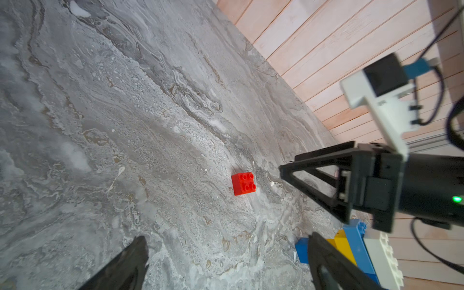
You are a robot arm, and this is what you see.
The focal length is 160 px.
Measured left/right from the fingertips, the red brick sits 1.0 in right.
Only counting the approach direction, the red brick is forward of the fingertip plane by 5.7 in.
